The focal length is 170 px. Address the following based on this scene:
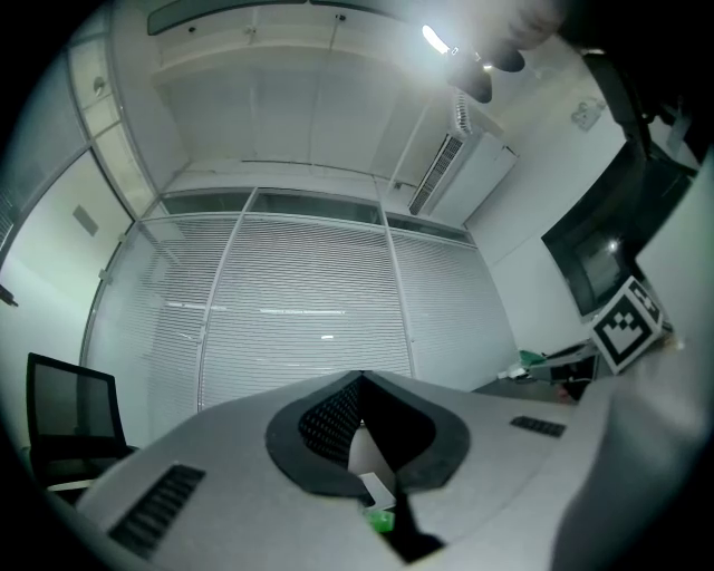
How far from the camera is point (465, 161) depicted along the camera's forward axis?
1.230 m

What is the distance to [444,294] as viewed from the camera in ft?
4.439

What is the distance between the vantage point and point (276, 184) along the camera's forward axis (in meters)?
1.441

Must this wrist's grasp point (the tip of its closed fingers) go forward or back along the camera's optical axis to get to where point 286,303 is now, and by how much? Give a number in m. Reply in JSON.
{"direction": "forward", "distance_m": 0.871}

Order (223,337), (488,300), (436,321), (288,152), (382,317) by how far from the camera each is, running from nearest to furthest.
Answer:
(223,337), (382,317), (436,321), (488,300), (288,152)

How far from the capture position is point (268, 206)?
1342mm

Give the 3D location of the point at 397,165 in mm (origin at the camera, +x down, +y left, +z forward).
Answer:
(-1200, -360, 1424)

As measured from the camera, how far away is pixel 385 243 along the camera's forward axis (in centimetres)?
145.7

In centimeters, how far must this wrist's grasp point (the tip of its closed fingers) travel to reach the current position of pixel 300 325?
92.9

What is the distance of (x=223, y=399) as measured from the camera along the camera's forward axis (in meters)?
0.632

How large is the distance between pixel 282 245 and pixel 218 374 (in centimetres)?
93.0

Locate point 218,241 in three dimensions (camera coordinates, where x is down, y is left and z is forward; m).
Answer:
(-0.347, 1.075, 1.021)

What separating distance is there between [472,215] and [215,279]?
2.814m

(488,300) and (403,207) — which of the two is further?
(403,207)

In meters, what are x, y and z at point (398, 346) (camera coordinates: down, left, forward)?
(0.388, -0.249, 1.060)

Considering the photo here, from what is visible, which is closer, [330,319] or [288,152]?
[330,319]

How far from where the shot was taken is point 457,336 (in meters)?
1.203

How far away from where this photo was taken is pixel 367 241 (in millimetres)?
1409

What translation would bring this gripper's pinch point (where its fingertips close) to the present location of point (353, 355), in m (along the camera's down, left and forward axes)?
(0.349, 0.055, 0.846)

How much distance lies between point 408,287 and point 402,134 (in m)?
1.791

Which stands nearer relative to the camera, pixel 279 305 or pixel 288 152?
pixel 279 305

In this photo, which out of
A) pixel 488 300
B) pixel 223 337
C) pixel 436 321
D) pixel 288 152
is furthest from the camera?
pixel 288 152

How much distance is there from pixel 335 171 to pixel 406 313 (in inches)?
73.32

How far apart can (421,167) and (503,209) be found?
1174 mm

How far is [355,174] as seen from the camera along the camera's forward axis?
1889 mm

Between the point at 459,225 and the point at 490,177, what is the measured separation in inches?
29.19

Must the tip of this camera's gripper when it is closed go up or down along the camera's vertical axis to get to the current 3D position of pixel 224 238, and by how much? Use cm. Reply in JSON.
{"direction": "up", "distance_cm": 43.0}
